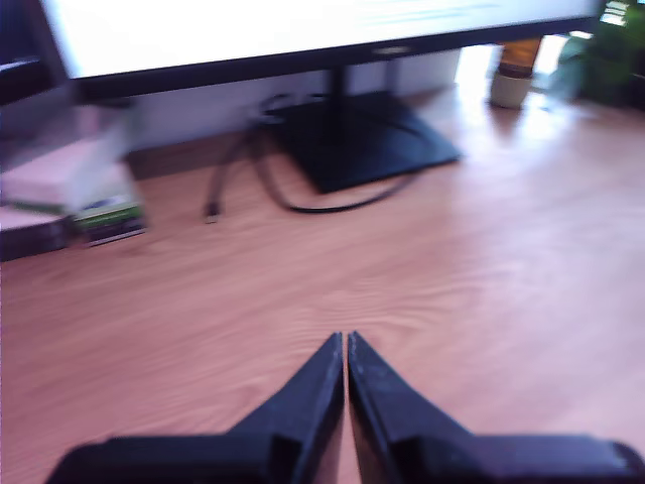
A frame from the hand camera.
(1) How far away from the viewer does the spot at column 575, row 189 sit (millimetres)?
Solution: 472 millimetres
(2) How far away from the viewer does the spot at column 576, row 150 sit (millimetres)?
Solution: 532 millimetres
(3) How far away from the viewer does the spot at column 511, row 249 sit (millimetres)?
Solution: 398 millimetres
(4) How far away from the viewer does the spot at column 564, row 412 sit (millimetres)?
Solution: 283 millimetres
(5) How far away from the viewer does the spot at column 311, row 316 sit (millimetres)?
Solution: 333 millimetres
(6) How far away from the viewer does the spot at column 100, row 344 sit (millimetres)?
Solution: 306 millimetres
